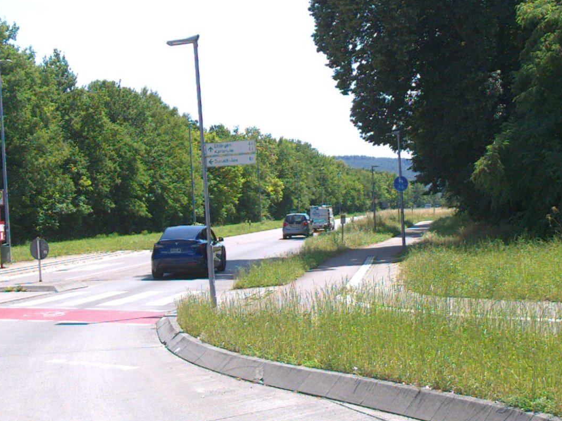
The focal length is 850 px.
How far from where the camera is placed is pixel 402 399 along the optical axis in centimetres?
677

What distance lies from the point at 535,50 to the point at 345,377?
23764 millimetres

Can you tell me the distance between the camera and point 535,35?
2893cm

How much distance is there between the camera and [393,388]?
6.99 meters

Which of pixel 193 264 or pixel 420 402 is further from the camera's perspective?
pixel 193 264

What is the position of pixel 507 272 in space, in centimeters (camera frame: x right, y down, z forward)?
(455, 119, 1720)

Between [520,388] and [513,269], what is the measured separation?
11.1 m

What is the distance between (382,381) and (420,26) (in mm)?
32843

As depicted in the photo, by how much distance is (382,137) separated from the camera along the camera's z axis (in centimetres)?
3786

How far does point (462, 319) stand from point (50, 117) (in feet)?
184

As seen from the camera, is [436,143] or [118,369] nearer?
[118,369]

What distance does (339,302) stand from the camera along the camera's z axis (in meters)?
10.2

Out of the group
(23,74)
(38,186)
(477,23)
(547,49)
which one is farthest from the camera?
(38,186)

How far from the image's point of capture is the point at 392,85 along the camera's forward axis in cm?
3541

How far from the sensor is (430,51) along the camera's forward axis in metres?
38.5

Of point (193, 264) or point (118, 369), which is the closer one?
point (118, 369)

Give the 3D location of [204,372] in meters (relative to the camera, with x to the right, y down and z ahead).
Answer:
(-0.82, 1.66, 9.15)

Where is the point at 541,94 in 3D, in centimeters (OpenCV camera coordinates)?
(850, -360, 2801)

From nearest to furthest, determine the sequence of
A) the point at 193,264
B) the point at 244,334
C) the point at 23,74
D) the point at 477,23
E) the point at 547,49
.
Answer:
the point at 244,334, the point at 193,264, the point at 547,49, the point at 477,23, the point at 23,74

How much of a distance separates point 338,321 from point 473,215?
35400mm

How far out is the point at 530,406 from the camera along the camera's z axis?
596 cm

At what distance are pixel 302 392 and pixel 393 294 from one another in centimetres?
325

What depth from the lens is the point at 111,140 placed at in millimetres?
78801
